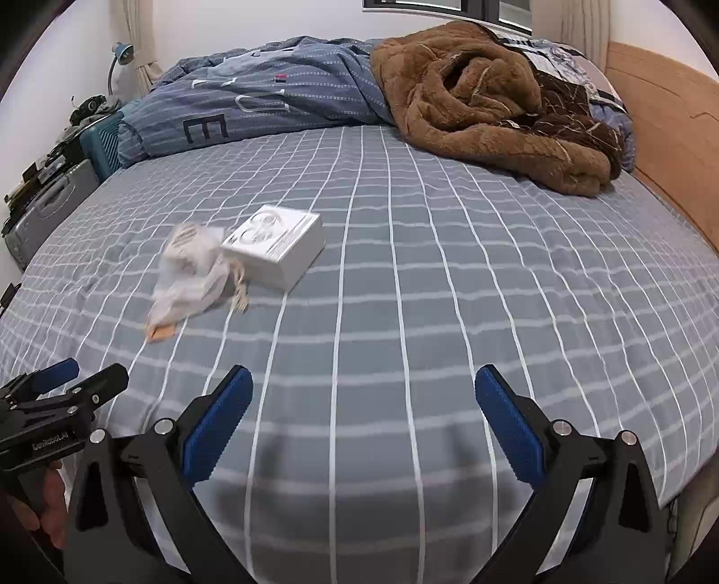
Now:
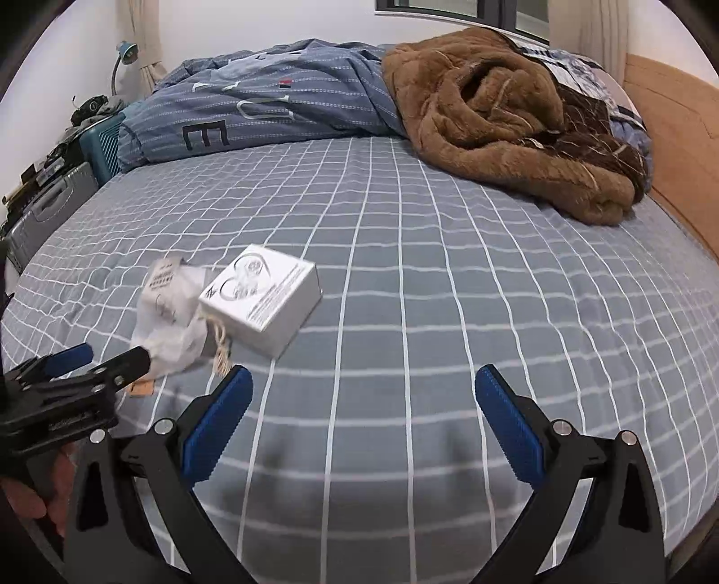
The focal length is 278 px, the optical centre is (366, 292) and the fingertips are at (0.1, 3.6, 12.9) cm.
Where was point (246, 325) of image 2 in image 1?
[264, 260]
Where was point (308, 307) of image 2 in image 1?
[314, 253]
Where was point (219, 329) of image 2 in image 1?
[238, 271]
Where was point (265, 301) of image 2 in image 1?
[280, 242]
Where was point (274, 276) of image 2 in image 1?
[286, 225]
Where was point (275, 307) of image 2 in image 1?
[289, 244]
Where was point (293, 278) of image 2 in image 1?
[302, 225]
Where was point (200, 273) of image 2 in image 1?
[219, 230]
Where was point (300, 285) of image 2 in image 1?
[309, 229]
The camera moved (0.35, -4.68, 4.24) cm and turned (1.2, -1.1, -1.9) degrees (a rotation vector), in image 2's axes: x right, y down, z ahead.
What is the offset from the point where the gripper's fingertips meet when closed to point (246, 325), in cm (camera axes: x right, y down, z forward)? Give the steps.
Match in image 1: (264, 260)
Lens distortion: too large to triangulate
Depth ≈ 17.5 cm
Right of the camera ≈ -8.1 cm
Down from the camera ≈ 2.2 cm
From the fingertips = (right, down, depth) - fingertips = (-8.1, 2.2, 17.5) - (0.1, 3.6, 12.9) = (-8.2, -1.4, 4.6) cm
Between the fingers? no
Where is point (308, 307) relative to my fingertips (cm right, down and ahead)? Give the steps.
Match in image 1: (314, 253)
Lens distortion: small
With the camera's turn undone = (314, 253) rotated by (-1.2, 1.1, 1.9) degrees = (321, 257)
Shift in y = 257 - 307 = -50 px
Pixels from centre = 257 - 292 = -35 px
Depth = (focal length * move down - pixels from centre * move ahead) / shift = (278 * (-4.68) - (-35) * 4.24) / (-50) = (-1301.04 - (-148.4)) / (-50) = -1152.64 / (-50) = 23.1 cm
Right of the camera = (x - centre x) * depth / focal length = (308 - 366) * 23.1 / 278 = -4.8 cm
Down from the camera = (y - centre y) * depth / focal length = (307 - 292) * 23.1 / 278 = 1.2 cm
From the fingertips = (right, down, depth) - fingertips = (-4.8, 1.2, 23.1) - (0.1, 3.6, 12.9) = (-4.9, -2.4, 10.2) cm
Between the fingers? no
